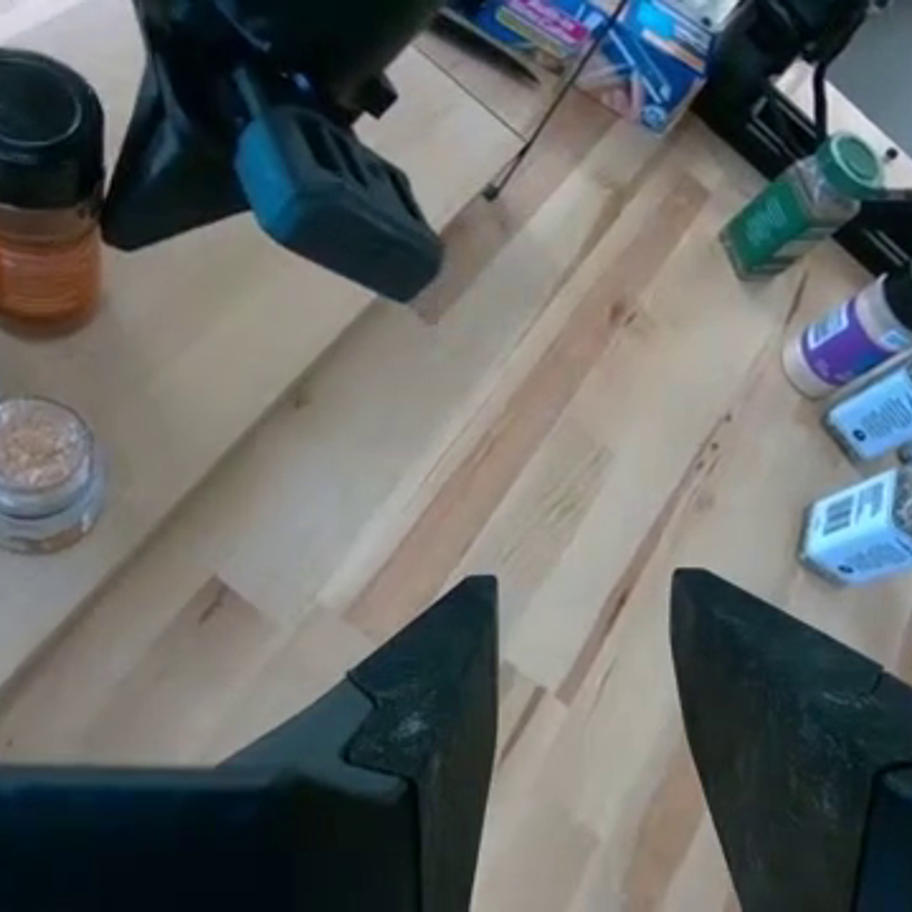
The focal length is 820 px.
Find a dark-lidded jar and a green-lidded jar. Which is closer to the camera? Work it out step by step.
Dark-lidded jar: pixel (24, 115), depth ~ 23.4 cm
Green-lidded jar: pixel (811, 198), depth ~ 51.8 cm
Comparison: 23.4 < 51.8
Closer to the camera: dark-lidded jar
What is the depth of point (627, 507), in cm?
47.0
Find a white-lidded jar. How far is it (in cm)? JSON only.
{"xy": [895, 520], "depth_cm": 44.9}
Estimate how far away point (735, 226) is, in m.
0.580
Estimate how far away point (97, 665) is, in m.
0.329
